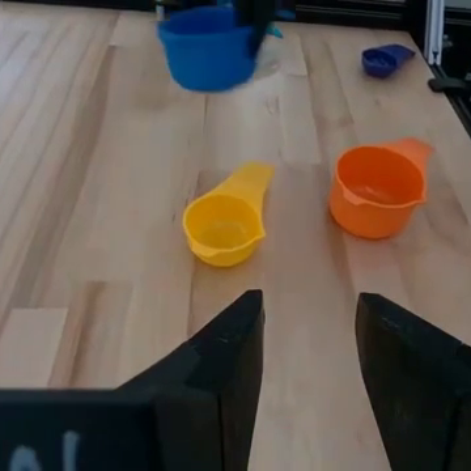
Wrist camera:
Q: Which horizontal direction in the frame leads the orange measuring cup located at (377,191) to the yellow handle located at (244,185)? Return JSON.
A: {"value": "left"}
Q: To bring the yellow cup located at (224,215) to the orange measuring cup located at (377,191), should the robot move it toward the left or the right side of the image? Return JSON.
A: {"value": "right"}
